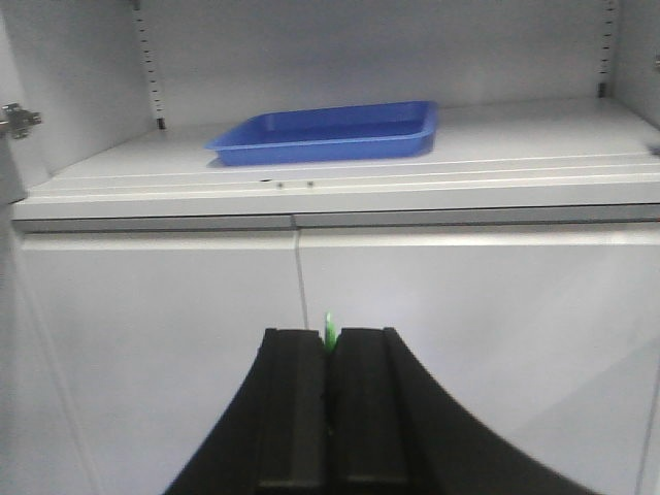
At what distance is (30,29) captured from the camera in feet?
2.472

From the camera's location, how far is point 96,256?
0.703 metres

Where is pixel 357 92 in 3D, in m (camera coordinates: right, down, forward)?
(0.055, -0.266, 0.972)

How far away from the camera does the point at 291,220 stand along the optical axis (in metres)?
0.618

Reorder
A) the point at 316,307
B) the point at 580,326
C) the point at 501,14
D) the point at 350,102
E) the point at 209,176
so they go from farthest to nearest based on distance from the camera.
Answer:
1. the point at 350,102
2. the point at 501,14
3. the point at 209,176
4. the point at 316,307
5. the point at 580,326

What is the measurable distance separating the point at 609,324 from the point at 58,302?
71.0cm

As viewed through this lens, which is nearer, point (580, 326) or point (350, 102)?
point (580, 326)

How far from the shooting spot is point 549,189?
0.529m

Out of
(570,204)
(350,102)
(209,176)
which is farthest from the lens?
(350,102)

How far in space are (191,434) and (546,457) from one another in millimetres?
493

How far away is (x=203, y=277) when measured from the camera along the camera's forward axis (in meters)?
0.674

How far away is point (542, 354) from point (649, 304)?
124 millimetres

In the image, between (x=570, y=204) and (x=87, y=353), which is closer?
(x=570, y=204)

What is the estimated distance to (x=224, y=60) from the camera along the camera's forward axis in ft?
3.323

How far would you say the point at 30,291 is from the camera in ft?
2.401

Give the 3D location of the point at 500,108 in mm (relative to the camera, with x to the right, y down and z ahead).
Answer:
(297, -213, 883)

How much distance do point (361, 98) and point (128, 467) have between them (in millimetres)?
750

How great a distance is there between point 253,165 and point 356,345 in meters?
0.637

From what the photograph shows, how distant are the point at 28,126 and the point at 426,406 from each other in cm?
79.2

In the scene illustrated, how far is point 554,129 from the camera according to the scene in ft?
2.332

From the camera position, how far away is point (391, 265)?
60.3cm

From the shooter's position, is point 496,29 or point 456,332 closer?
point 456,332

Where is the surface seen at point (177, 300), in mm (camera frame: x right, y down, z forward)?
(-205, 94, 696)
